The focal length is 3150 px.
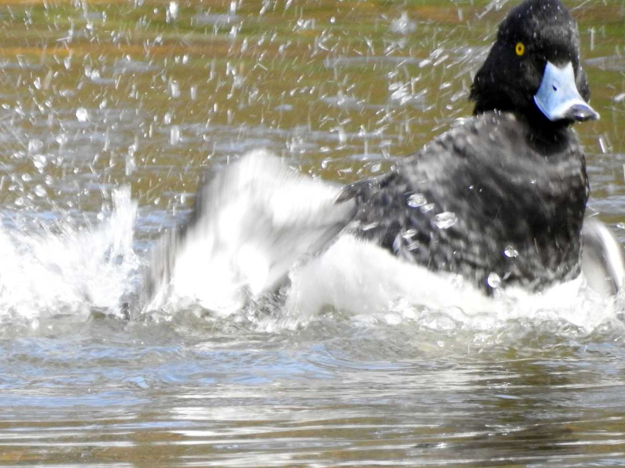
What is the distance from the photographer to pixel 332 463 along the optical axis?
6468 mm

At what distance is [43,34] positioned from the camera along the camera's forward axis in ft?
62.7

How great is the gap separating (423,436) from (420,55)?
36.0 ft

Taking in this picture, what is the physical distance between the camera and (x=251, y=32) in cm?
1888

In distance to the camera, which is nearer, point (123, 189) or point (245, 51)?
point (123, 189)

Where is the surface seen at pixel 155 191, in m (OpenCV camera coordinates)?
(-0.72, -0.19, 14.38)

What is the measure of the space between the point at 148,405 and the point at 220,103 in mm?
9138

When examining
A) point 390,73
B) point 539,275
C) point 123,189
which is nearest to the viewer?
point 539,275

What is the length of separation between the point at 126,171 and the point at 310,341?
5796 mm

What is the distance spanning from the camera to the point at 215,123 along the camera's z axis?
16.2 meters

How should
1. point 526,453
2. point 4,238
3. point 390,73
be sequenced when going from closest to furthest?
point 526,453 < point 4,238 < point 390,73

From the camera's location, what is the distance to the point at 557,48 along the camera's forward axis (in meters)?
9.99

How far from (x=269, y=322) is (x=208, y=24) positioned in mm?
9554

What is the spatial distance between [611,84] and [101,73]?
291cm

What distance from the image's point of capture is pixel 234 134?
15835 mm

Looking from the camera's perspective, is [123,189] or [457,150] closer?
[457,150]

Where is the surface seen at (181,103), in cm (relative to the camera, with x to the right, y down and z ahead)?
(-70, -69, 1672)

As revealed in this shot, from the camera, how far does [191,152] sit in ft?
50.7

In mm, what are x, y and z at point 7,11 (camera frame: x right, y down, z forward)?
(-1921, -1407, 19847)

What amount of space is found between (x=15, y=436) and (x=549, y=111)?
3252 mm

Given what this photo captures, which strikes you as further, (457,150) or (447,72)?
(447,72)

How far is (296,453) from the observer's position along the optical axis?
6651 mm

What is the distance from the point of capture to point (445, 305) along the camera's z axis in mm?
9394
